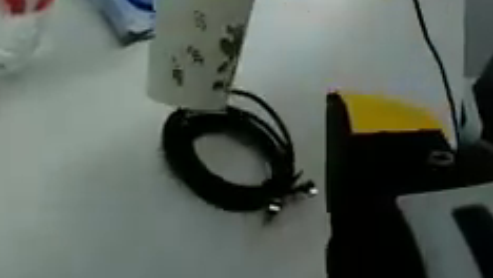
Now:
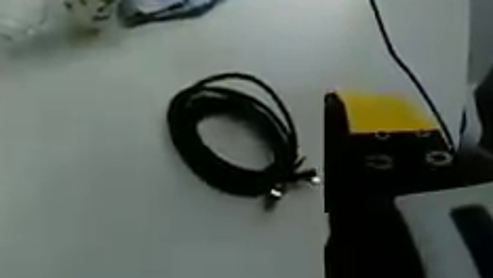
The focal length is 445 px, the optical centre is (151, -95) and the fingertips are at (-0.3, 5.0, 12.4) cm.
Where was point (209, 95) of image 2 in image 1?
[205, 112]
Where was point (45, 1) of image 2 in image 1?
[34, 30]
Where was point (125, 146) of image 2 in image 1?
[120, 166]
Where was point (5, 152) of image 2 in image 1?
[0, 173]
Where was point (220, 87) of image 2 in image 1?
[215, 104]
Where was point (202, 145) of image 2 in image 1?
[198, 163]
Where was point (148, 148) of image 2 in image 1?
[144, 167]
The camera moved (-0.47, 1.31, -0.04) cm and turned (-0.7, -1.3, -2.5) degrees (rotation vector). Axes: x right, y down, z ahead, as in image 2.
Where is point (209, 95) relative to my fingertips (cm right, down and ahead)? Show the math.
Same point in image 1: (205, 112)
Lens distortion: too large to triangulate
Estimated depth ~ 33.9 cm
Right of the camera ~ 4.7 cm
Down from the camera ~ 15.6 cm
Offset = (right, down, depth) - fingertips = (4.7, 15.6, 33.9) - (-0.3, 5.0, 12.4) = (5.0, 10.6, 21.5) cm
Between the fingers? no
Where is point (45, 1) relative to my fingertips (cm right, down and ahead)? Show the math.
Same point in image 1: (34, 30)
Lens distortion: too large to triangulate
Estimated depth ~ 30.8 cm
Right of the camera ~ -7.7 cm
Down from the camera ~ 6.9 cm
Offset = (right, down, depth) - fingertips = (-7.7, 6.9, 30.8) - (-0.3, 5.0, 12.4) = (-7.4, 1.9, 18.4) cm
Between the fingers? no
